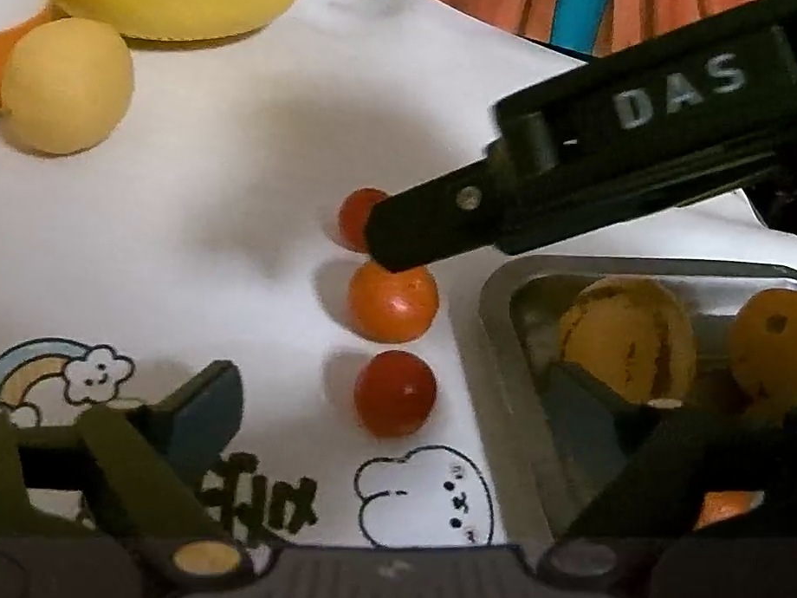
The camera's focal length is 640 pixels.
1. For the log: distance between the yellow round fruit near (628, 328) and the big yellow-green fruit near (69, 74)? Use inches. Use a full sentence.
The actual distance between the yellow round fruit near (628, 328) and the big yellow-green fruit near (69, 74) is close to 8.8 inches.
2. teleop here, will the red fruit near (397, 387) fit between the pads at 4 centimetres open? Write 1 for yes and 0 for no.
1
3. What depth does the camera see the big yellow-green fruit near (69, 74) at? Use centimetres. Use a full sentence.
From the viewpoint of this photo, the big yellow-green fruit near (69, 74) is 22.5 centimetres away.
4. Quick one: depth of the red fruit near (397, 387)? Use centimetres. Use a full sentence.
The red fruit near (397, 387) has a depth from the camera of 17.7 centimetres.
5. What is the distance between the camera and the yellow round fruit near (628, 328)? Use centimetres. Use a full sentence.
The camera sees the yellow round fruit near (628, 328) at a depth of 19.0 centimetres.
